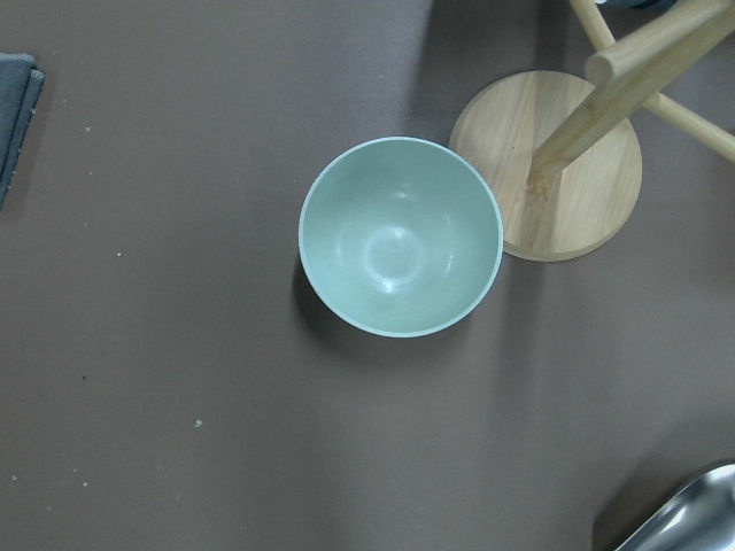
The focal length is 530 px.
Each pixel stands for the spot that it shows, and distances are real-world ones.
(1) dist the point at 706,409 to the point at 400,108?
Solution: 0.325 m
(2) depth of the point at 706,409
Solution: 0.394 m
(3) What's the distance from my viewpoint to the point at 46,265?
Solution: 0.394 m
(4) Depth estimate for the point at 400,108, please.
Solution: 0.419 m
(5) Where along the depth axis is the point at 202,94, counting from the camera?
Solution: 0.416 m
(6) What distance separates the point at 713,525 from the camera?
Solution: 0.365 m
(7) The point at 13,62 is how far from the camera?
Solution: 0.401 m
